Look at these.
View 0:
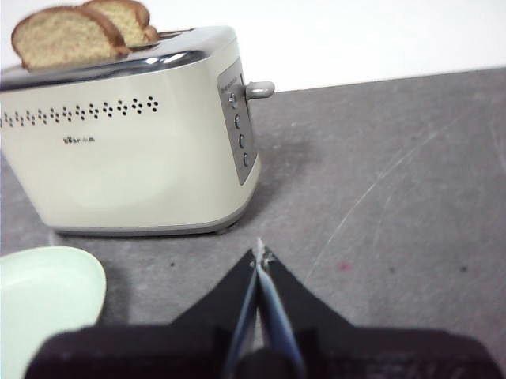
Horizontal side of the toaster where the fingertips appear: right
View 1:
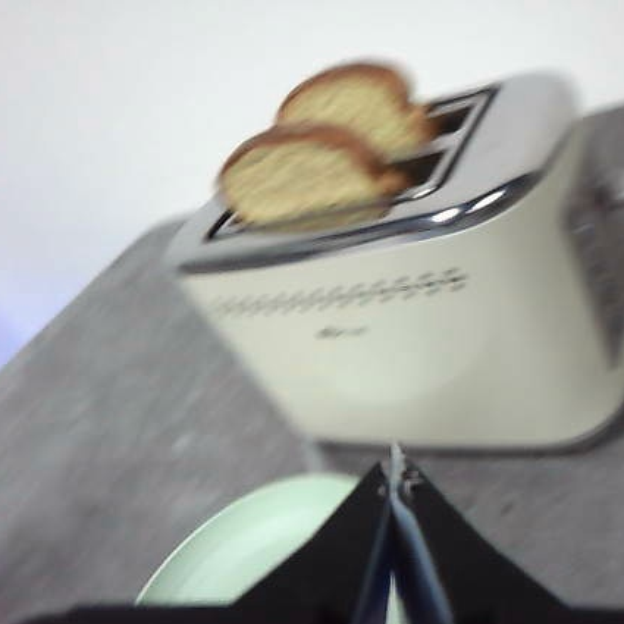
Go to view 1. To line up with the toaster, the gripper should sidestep right.
